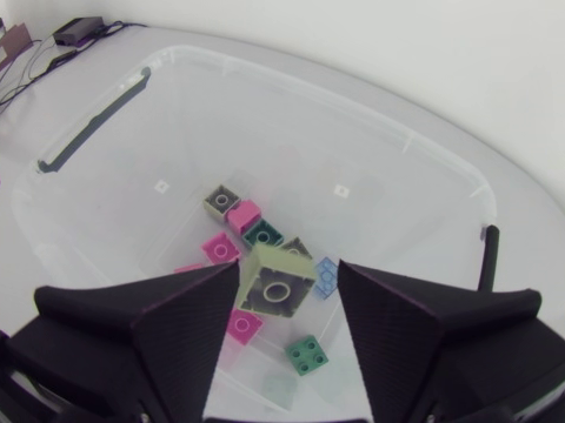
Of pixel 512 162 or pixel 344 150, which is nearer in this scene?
pixel 344 150

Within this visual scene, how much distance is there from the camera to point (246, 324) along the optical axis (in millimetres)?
235

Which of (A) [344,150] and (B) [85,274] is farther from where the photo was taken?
(B) [85,274]

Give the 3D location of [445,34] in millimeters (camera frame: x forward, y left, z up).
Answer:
(305, -265, 287)

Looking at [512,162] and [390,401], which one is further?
[512,162]

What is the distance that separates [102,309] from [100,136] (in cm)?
18.1

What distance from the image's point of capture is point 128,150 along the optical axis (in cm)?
20.7

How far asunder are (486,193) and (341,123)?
10.8 cm

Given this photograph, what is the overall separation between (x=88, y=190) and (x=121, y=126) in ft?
0.65

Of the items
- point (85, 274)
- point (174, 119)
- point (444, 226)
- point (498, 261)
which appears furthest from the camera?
point (498, 261)

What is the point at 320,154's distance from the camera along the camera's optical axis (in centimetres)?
19.9

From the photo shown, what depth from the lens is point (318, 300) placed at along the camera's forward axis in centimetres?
27.2

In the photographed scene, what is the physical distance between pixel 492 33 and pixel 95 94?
737mm

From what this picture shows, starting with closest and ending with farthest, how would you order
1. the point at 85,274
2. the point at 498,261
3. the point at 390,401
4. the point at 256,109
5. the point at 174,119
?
the point at 390,401, the point at 256,109, the point at 174,119, the point at 85,274, the point at 498,261

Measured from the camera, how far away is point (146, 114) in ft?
0.67

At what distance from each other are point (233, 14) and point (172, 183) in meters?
0.41

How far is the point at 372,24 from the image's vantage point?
0.36m

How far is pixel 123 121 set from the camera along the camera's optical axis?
0.18 meters

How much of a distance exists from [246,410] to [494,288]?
0.35 m

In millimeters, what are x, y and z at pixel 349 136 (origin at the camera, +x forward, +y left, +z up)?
(175, -46, 51)

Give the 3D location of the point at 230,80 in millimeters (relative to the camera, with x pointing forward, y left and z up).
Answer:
(188, 42, 101)

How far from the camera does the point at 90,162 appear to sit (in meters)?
0.34

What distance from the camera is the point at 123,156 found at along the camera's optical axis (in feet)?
0.67
